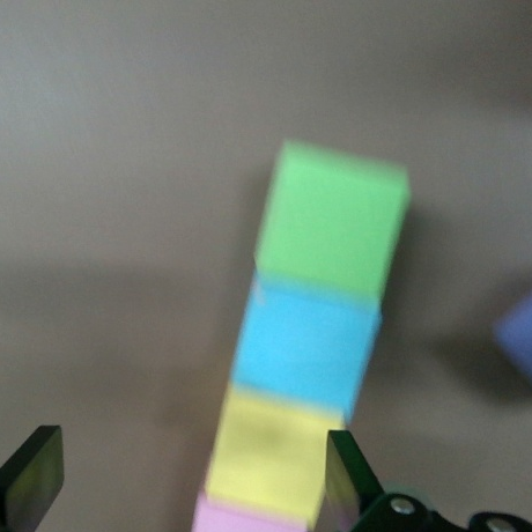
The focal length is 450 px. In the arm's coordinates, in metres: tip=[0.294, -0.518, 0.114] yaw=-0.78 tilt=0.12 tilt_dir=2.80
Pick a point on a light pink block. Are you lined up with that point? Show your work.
Light pink block: pixel (246, 526)
Where the gripper would land: (227, 353)
Offset right in the image ~ 0.014 m
Offset up in the image ~ -0.080 m
Image right, in the arm's axes = (cos(yaw), sin(yaw)) = (cos(-0.78), sin(-0.78)) = (0.711, -0.703)
Image up, in the arm's axes = (-sin(yaw), cos(yaw)) = (0.703, 0.711)
Move = offset right * image right + offset up * image up = 0.014 * (0.711, -0.703) + (-0.080) * (0.703, 0.711) = (-0.046, -0.067) m
Goal = tip + move = (0.294, -0.518) + (-0.046, -0.067) = (0.248, -0.585) m
Distance to move = sqrt((-0.046)**2 + (-0.067)**2) = 0.081 m
Lined up (within 0.02 m)? 0.081 >= 0.02, so no
